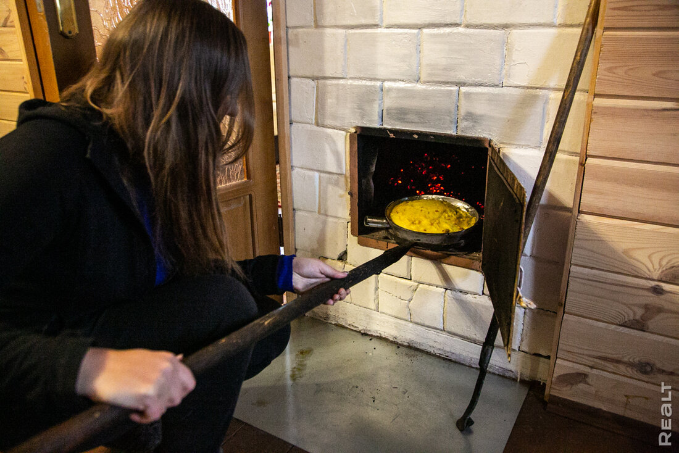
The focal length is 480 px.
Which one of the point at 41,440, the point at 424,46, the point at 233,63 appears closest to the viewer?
the point at 41,440

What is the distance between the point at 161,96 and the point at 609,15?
1110 mm

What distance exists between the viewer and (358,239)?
1.94 m

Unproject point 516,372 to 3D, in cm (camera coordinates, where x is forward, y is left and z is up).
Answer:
(175, -64, -53)

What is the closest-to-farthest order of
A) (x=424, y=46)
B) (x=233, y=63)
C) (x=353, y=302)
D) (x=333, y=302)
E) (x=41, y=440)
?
(x=41, y=440) → (x=233, y=63) → (x=333, y=302) → (x=424, y=46) → (x=353, y=302)

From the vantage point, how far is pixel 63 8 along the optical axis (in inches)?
50.1

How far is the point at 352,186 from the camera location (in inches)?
74.9

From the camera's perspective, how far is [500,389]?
5.57 ft

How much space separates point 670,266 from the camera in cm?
131

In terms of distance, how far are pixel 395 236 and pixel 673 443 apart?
106 centimetres

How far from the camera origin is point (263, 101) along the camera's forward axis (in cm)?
199

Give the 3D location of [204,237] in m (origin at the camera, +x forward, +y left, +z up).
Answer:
(1.08, 0.30, -0.03)

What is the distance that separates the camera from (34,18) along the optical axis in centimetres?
124

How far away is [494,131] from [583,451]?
101 centimetres

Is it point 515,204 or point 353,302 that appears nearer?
point 515,204

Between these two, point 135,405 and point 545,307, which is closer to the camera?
point 135,405

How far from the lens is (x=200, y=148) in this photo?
99 cm

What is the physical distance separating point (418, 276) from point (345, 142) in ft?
1.95

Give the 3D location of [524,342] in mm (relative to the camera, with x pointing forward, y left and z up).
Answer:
(1708, -655, -411)

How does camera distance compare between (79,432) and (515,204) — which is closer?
(79,432)

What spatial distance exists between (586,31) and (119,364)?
1.34 meters

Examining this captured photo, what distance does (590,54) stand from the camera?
1.37m

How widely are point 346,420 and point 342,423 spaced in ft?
0.06
